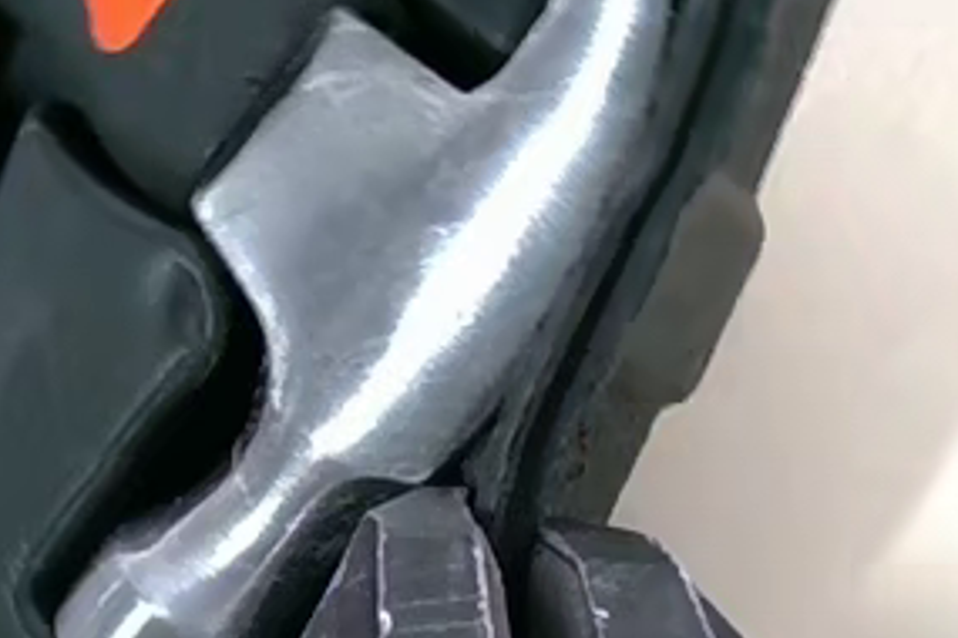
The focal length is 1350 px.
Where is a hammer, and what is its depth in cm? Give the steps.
Pixel: (401, 223)
Edges: (269, 115), (540, 324)
Apparent span = √((540 - 269)² + (324 - 115)²) = 342 px
Physical span ≈ 2.5 cm
Distance = focal length · physical span / apparent span = 1350 · 2.5 / 342 = 9.9 cm
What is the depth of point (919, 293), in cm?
14.8
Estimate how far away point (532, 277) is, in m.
0.088
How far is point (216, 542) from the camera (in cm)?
9.7
